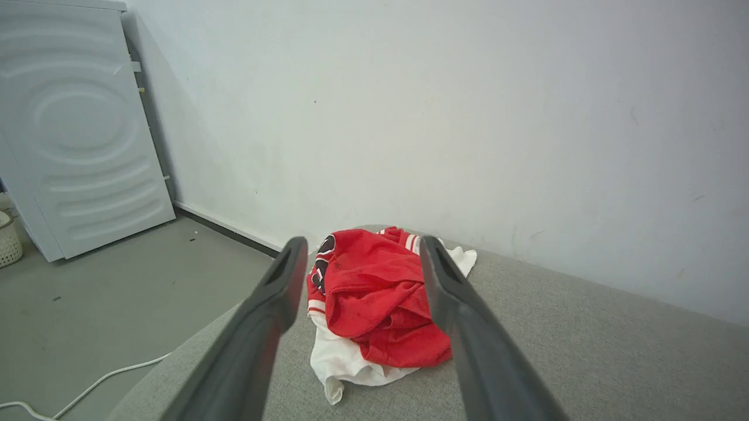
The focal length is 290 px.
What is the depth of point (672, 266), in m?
0.46
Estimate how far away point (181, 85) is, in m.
1.10
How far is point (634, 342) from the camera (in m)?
0.30
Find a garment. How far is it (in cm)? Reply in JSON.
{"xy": [375, 297], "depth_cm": 29.3}
